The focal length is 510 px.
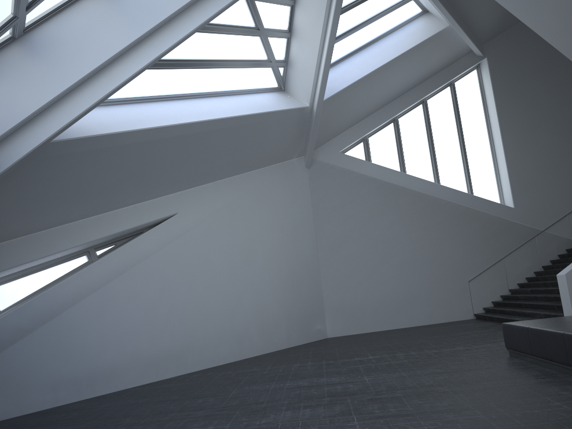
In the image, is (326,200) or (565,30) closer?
(565,30)

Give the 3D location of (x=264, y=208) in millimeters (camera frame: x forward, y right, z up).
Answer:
(14830, -610, 184)

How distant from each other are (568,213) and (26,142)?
1836 cm

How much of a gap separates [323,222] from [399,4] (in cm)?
745

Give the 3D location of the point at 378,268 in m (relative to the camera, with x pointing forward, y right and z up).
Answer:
(17.12, 3.08, -1.79)

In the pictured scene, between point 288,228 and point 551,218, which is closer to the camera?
point 288,228

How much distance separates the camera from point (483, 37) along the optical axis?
19275 millimetres

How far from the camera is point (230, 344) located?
12.6m

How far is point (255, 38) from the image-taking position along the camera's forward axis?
13.3m

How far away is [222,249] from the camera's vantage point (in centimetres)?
1302

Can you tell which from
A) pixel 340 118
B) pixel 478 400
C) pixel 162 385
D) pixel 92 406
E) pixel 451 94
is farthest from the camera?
pixel 451 94

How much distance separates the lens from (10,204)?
8636 mm

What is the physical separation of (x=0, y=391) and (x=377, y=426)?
618cm

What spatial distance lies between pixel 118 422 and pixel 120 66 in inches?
219

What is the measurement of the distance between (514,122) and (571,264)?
9531 millimetres

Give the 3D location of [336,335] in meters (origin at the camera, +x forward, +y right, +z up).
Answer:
(16.41, 1.60, -3.87)

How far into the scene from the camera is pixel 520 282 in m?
18.2

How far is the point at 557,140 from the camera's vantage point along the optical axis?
64.3 feet

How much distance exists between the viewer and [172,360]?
36.4ft

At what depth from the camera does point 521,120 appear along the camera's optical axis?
19.4 metres

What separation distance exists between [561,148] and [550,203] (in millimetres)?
2282

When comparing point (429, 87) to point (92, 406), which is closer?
point (92, 406)

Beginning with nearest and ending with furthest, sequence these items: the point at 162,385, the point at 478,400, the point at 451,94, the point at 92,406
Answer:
the point at 478,400
the point at 92,406
the point at 162,385
the point at 451,94
